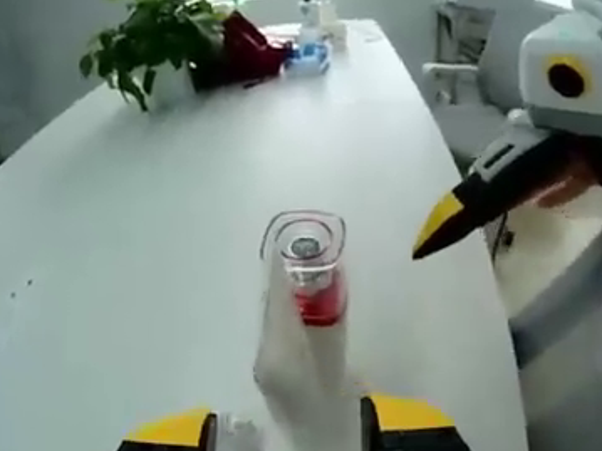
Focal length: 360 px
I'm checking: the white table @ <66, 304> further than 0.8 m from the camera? no
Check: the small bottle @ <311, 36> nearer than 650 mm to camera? no
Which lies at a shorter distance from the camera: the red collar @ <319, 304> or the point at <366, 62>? the red collar @ <319, 304>
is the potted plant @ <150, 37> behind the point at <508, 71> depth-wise no
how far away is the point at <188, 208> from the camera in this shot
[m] approximately 0.477 m
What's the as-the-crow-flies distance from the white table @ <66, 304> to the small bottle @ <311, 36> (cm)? approximately 88.0 cm
